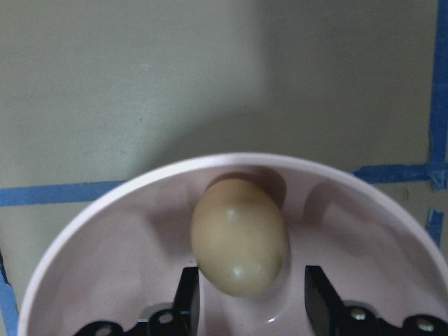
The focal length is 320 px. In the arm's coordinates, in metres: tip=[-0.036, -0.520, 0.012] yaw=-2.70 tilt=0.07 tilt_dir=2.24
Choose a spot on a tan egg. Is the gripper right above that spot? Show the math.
Tan egg: at (238, 236)
Going straight down, the gripper lands at: (251, 285)
Offset right in the picture ≈ -0.007 m
Offset up in the picture ≈ 0.032 m
Picture right, in the arm's axes = (cos(yaw), sin(yaw)) = (cos(-2.70), sin(-2.70)) = (-0.904, -0.427)
Picture up, in the arm's axes = (-sin(yaw), cos(yaw)) = (0.427, -0.904)
Move = offset right × picture right + offset up × picture up = -0.007 × (-0.904, -0.427) + 0.032 × (0.427, -0.904) = (0.020, -0.026) m
Target = tip + move = (-0.036, -0.520) + (0.020, -0.026) = (-0.016, -0.546) m
Distance to move = √(0.020² + (-0.026)²) = 0.033 m
Lined up (within 0.02 m)? 0.033 ≥ 0.02, so no
